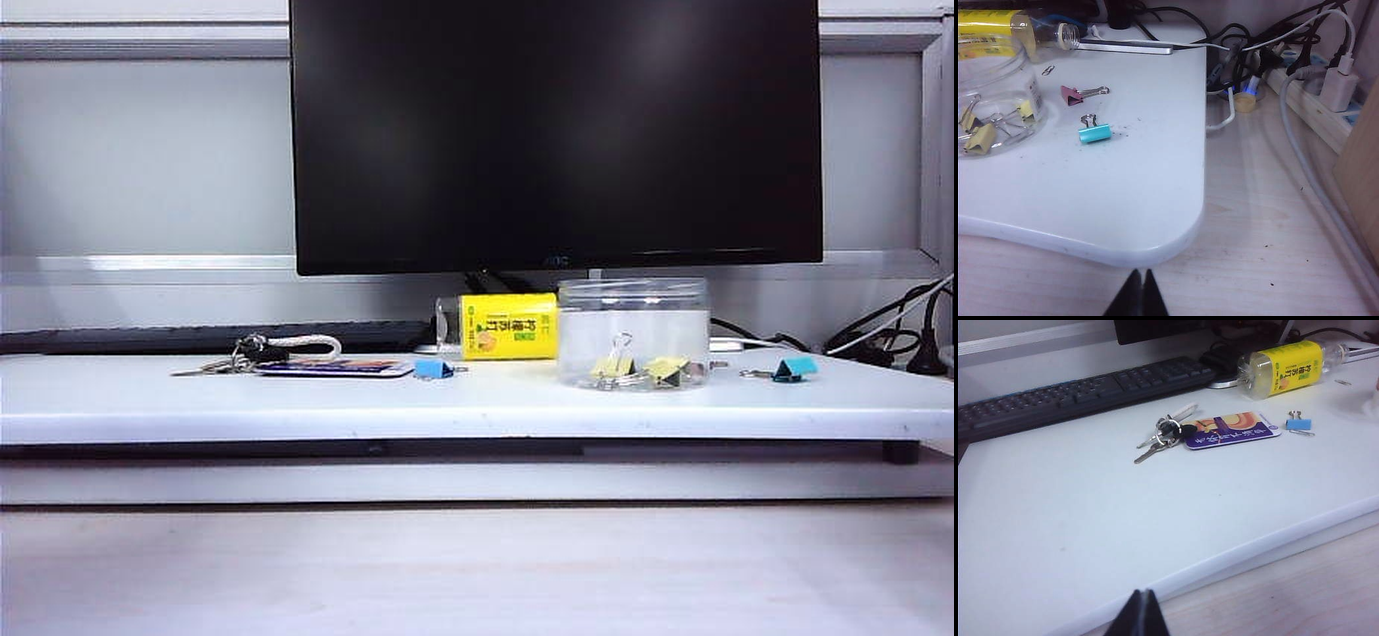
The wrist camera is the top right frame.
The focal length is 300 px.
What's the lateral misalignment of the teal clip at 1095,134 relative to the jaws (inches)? left by 2.4
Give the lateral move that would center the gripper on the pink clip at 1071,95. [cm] left by 10.0
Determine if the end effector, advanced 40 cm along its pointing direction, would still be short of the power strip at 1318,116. no
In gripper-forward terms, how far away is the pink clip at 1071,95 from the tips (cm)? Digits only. 23.3
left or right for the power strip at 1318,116 right
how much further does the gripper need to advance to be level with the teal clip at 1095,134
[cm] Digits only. 16.4
